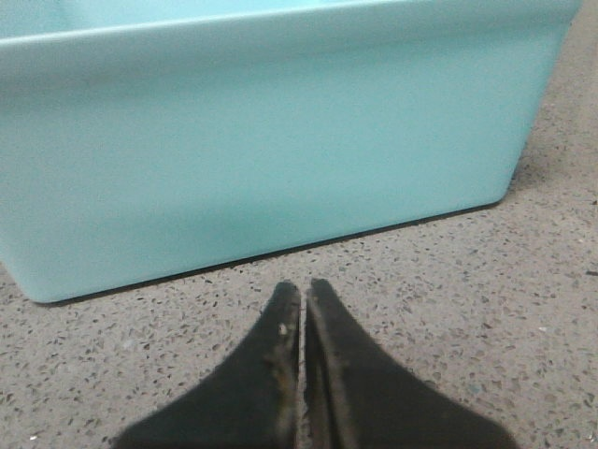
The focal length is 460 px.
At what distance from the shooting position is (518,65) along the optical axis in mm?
178

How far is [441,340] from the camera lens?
16.8 centimetres

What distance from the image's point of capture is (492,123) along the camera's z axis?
192 mm

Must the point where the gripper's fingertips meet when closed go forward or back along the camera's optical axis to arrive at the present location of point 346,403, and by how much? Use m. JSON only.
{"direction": "back", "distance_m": 0.056}

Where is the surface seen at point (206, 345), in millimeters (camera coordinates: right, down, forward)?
(-34, 51, 168)

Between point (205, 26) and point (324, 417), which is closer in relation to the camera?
point (324, 417)

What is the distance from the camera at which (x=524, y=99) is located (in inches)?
7.46

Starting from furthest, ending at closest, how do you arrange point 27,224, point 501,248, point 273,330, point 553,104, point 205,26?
point 553,104 → point 501,248 → point 27,224 → point 205,26 → point 273,330

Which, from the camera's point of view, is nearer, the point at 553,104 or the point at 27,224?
the point at 27,224

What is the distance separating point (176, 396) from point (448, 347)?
96mm

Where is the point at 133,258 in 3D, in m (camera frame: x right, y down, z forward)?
(-0.064, 0.020, 0.179)

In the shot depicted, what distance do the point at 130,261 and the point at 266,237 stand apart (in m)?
0.054

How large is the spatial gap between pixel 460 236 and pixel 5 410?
7.46 inches

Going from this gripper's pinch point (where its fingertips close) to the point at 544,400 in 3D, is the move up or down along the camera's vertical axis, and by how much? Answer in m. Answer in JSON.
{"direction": "down", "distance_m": 0.029}

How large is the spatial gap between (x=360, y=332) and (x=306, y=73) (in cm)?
9.6

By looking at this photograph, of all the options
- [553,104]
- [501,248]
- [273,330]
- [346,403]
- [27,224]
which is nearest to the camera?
[346,403]

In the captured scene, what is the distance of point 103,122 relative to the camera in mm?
143

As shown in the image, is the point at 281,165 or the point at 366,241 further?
the point at 366,241

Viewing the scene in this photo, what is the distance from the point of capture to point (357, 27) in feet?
0.489

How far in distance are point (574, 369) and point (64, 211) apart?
181mm

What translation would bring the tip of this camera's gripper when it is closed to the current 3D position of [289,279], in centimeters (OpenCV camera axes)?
(-0.4, -0.2, 7.8)

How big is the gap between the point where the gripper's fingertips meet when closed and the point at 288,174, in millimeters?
75

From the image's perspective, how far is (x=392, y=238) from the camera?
0.215 metres

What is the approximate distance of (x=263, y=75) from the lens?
14.9 centimetres

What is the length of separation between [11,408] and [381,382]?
0.454 feet

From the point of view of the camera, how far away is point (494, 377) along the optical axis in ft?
0.510

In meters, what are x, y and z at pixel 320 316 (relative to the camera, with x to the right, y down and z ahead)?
(0.004, 0.022, 0.091)
